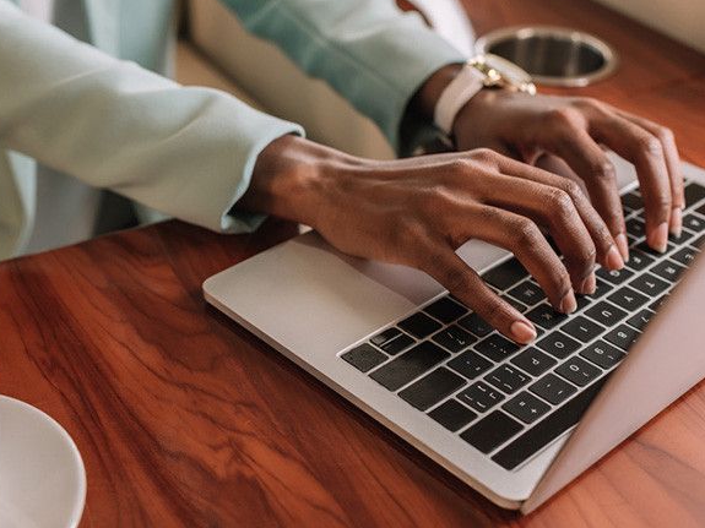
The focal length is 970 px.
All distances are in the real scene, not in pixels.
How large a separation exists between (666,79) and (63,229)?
2.24 ft

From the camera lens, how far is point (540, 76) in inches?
46.0

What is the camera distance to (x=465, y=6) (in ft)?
3.99

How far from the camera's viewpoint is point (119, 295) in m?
0.70

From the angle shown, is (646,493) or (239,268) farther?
(239,268)

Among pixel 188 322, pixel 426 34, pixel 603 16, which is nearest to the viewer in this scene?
pixel 188 322

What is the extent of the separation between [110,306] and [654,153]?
45 cm

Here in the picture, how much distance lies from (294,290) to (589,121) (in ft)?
1.06

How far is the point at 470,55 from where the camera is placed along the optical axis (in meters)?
1.10

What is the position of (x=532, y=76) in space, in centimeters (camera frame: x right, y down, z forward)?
(21, -21, 114)

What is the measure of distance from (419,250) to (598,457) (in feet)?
0.62

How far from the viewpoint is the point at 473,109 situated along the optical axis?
2.94 ft

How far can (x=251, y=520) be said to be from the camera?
53 centimetres

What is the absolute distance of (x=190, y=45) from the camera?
165 cm

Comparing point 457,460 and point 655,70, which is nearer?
point 457,460

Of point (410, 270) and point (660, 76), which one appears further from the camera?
point (660, 76)

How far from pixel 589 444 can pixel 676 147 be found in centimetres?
44

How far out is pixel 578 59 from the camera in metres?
1.17

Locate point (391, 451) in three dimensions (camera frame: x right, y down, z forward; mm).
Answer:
(24, 114, 587)

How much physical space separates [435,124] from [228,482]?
0.49m

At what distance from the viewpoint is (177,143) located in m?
0.73

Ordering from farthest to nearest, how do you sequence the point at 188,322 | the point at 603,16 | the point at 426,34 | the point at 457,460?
the point at 603,16 > the point at 426,34 > the point at 188,322 > the point at 457,460

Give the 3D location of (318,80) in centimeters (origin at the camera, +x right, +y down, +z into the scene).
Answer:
(-4, -19, 103)
